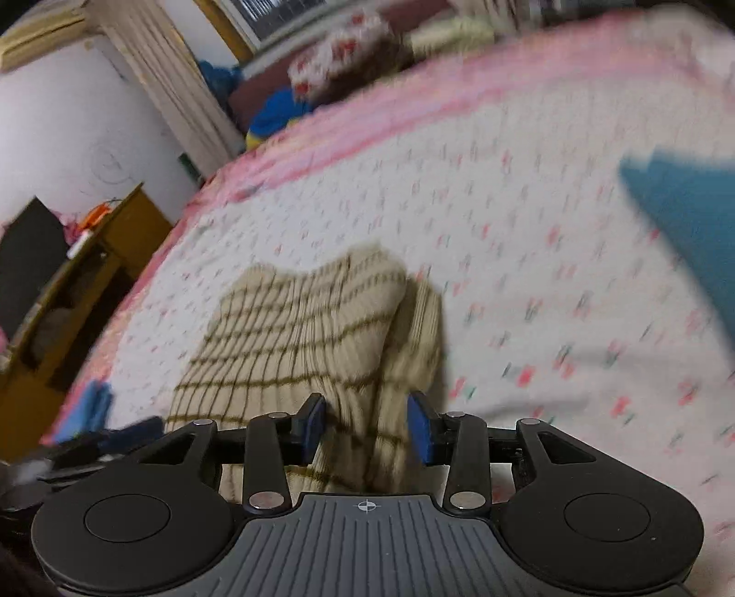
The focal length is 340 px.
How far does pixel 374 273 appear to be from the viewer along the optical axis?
0.23 meters

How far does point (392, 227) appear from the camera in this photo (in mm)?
364

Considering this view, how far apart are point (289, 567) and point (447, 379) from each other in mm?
188

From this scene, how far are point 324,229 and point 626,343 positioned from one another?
37.1 cm

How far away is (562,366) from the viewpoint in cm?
18.4

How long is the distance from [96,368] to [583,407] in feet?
2.91

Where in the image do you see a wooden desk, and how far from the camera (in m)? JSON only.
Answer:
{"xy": [74, 294], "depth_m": 1.011}

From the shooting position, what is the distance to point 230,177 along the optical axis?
40.19 inches

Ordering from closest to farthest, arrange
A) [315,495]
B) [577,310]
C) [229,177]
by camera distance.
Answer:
[315,495]
[577,310]
[229,177]

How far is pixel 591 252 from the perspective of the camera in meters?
0.22

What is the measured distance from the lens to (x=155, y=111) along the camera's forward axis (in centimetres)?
184.1

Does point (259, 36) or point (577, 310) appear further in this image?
point (259, 36)

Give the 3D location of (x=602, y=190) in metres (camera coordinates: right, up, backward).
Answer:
(0.219, 0.119, -0.250)

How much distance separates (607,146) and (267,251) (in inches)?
18.59

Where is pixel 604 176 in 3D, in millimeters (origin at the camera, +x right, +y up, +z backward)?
(234, 140, -260)

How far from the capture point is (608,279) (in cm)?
19.8

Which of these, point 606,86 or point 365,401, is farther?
point 606,86

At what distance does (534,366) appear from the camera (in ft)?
0.63
